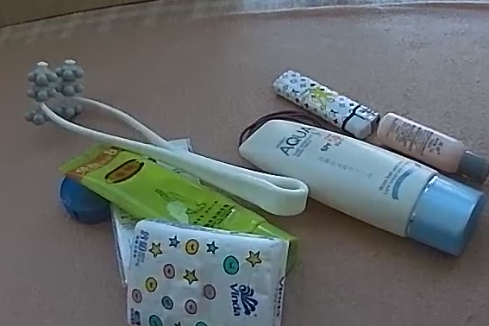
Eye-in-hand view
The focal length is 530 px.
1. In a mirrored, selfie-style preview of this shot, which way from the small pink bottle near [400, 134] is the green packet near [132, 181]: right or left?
right
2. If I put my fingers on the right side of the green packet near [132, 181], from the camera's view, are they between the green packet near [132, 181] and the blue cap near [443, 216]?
yes
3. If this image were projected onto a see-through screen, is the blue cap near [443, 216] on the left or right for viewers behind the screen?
left
